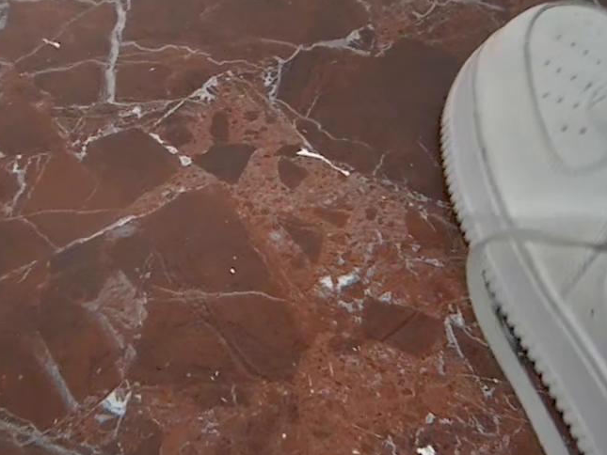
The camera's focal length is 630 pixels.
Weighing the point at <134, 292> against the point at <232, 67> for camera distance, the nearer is the point at <134, 292>.
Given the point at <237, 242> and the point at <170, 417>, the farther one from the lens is the point at <237, 242>.
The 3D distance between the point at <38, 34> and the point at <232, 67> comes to 0.119 m.
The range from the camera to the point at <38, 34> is 0.348 m.
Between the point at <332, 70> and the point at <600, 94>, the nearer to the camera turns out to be the point at <600, 94>.
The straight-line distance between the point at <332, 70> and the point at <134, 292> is 0.167 m.
